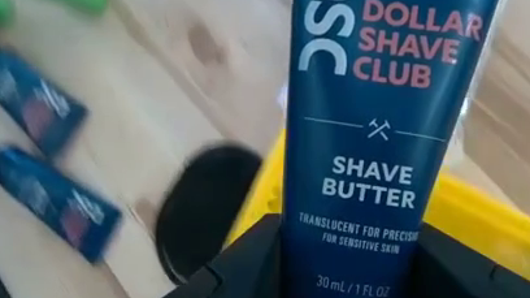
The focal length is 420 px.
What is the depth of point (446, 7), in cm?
6.9
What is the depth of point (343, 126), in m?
0.08
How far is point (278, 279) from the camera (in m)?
0.09
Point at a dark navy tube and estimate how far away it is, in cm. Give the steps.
Location: (78, 214)
Edges: (0, 148), (108, 239)
Size in the image = sqrt((108 - 0)**2 + (239 - 148)**2) = 141 px
Physical size ~ 10.0 cm
Distance from the camera = focal length * physical size / size in the image = 420 * 10.0 / 141 = 29.8 cm
